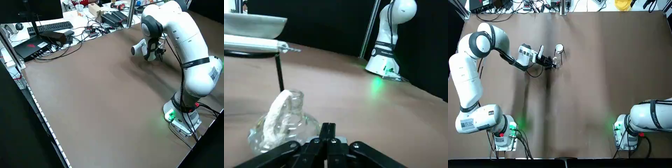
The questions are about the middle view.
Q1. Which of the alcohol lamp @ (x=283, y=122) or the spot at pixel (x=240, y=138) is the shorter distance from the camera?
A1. The alcohol lamp @ (x=283, y=122), I think.

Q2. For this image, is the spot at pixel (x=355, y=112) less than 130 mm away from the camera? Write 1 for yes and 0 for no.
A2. 0

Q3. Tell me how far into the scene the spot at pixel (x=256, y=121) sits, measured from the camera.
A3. I'd say 217 mm.

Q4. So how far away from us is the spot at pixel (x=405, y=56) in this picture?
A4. Approximately 830 mm.

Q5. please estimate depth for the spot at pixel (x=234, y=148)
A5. Estimated at 166 mm.

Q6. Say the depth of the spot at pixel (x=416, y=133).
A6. 294 mm, roughly.

